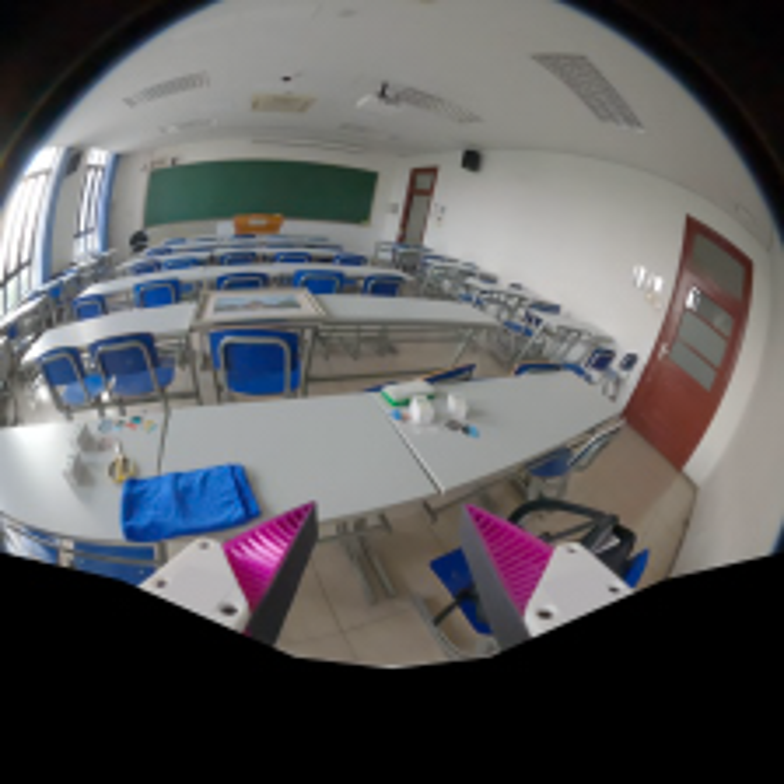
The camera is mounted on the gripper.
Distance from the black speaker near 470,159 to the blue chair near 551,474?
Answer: about 557.2 cm
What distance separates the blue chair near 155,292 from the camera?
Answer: about 156.2 cm
